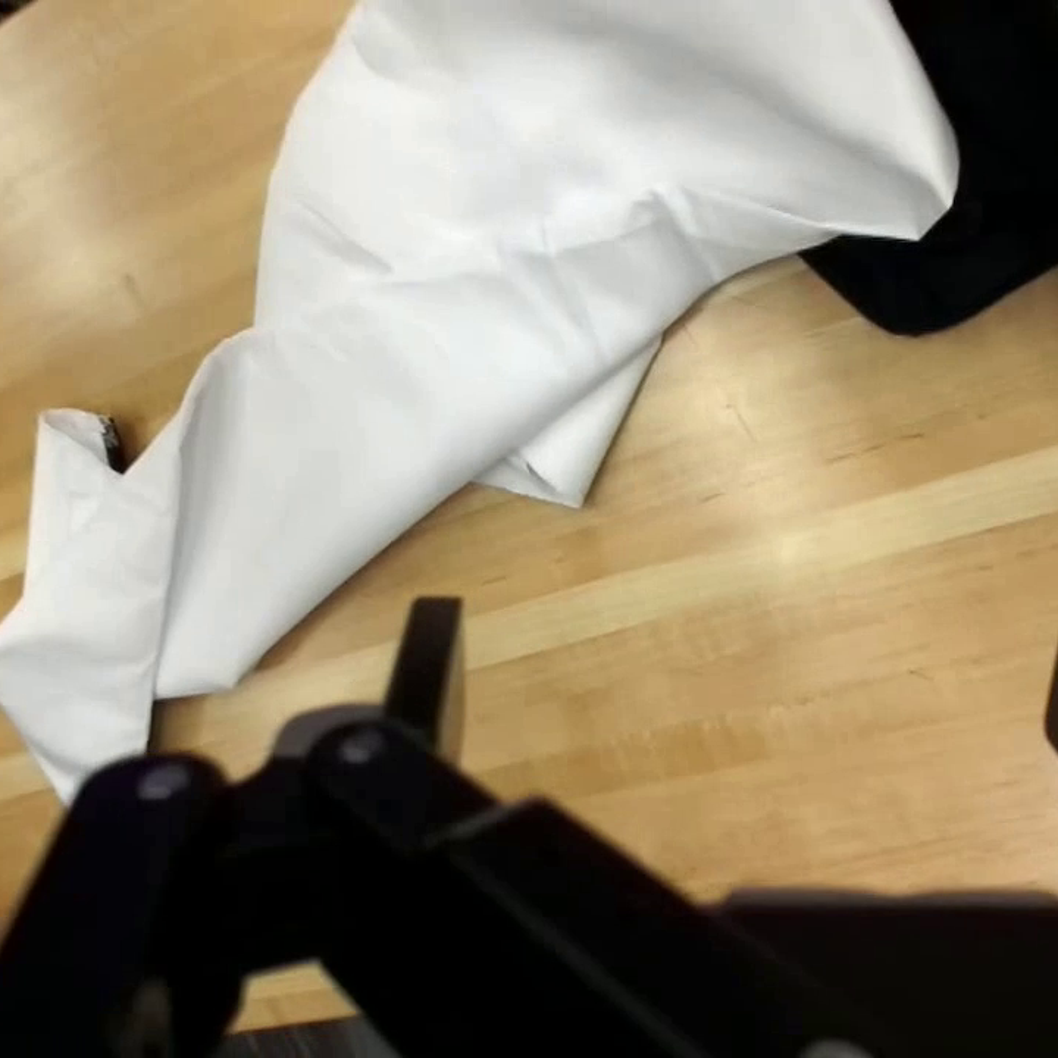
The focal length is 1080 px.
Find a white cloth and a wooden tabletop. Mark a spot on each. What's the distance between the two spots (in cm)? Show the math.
White cloth: at (451, 324), depth ≈ 50.1 cm
Wooden tabletop: at (804, 663), depth ≈ 50.5 cm
Gap in the image plane ≈ 22.9 cm
Depth gap = 50.5 - 50.1 = 0.4 cm
Distance = √(gap in the image plane² + depth gap²) = √(22.9² + 0.4²) = 22.9 cm
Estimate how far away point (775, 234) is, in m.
0.413
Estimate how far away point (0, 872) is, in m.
0.687
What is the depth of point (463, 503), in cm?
54.7
